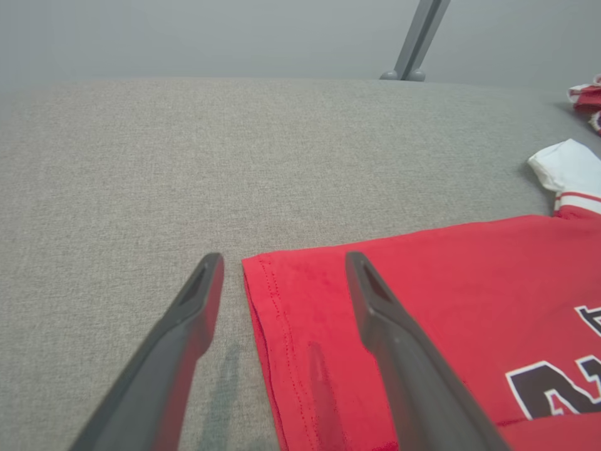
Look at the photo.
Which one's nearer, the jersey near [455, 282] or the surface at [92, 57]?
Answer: The jersey near [455, 282]
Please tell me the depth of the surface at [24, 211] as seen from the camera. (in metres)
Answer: About 0.219 m
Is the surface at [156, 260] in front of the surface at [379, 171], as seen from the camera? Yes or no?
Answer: Yes
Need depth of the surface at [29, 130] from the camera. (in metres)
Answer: About 0.276 m
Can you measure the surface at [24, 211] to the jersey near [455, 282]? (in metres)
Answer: About 0.316 m
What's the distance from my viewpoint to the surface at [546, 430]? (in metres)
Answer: About 0.167 m
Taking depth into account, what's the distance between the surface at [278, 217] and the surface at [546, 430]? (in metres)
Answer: About 0.202 m
